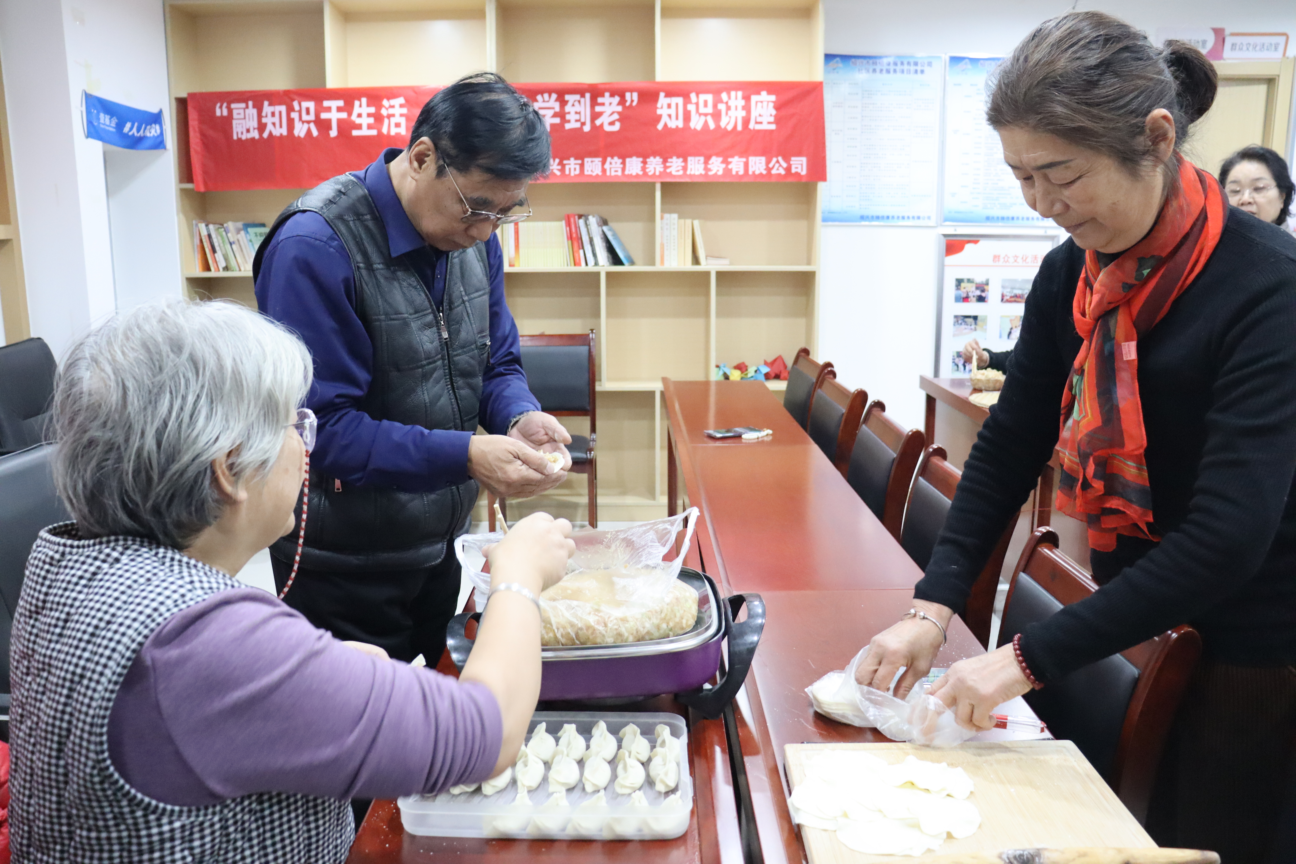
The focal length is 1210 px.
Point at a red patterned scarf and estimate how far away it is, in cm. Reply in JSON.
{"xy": [1116, 360], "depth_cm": 157.7}
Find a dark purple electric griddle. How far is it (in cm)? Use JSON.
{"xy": [651, 658], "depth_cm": 149.4}
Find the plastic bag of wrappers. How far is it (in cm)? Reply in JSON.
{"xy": [887, 709], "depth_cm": 151.2}
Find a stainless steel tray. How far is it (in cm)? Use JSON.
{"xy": [656, 645], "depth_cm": 148.7}
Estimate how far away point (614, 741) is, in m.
1.45
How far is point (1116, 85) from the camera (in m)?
1.44
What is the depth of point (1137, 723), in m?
1.55
